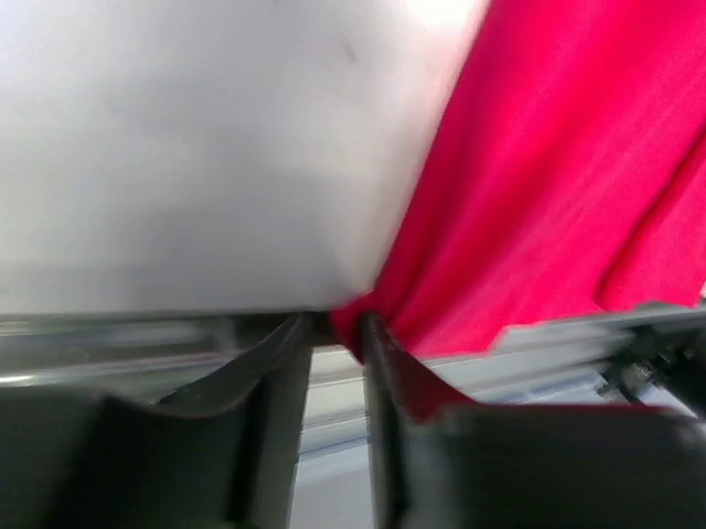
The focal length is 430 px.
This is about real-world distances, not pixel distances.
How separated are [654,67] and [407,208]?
82 millimetres

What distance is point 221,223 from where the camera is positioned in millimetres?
107

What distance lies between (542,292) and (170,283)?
14.7 centimetres

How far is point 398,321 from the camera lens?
0.151 metres

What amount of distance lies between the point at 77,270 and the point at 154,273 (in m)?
0.016

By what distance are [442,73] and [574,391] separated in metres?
0.299

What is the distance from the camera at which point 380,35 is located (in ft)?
0.318

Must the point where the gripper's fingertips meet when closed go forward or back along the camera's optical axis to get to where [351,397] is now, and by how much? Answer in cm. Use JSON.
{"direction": "forward", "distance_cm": 3.5}

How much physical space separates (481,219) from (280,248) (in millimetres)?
62

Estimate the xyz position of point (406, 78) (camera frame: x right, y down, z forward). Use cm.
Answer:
(1.4, -4.7, 10.6)

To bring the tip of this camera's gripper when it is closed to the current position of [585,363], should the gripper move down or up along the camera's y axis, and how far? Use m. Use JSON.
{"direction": "down", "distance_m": 0.050}

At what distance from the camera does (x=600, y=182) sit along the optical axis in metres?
0.149

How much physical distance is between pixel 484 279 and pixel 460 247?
1.9 centimetres

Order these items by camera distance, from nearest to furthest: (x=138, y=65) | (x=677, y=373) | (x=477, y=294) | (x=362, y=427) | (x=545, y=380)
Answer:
(x=138, y=65) → (x=477, y=294) → (x=362, y=427) → (x=545, y=380) → (x=677, y=373)

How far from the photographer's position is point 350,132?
0.356 feet

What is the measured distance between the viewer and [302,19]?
87 millimetres

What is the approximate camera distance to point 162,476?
54mm

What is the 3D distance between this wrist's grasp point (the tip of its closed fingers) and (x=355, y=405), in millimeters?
60

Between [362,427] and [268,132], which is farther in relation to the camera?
[362,427]

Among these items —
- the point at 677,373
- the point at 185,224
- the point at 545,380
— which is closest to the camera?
the point at 185,224

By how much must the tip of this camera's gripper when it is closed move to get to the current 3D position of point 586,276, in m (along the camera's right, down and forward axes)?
(0.111, -0.014, 0.042)

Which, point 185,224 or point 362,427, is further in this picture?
point 362,427

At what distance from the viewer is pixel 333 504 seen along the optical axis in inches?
9.74

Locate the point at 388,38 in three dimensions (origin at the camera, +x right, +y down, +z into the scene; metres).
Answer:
(0.009, -0.053, 0.098)

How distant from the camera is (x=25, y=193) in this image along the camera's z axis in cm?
8.3

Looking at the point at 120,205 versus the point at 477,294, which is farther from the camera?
the point at 477,294

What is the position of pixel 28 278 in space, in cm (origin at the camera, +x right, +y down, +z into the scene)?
(-7.0, 0.2, 9.3)
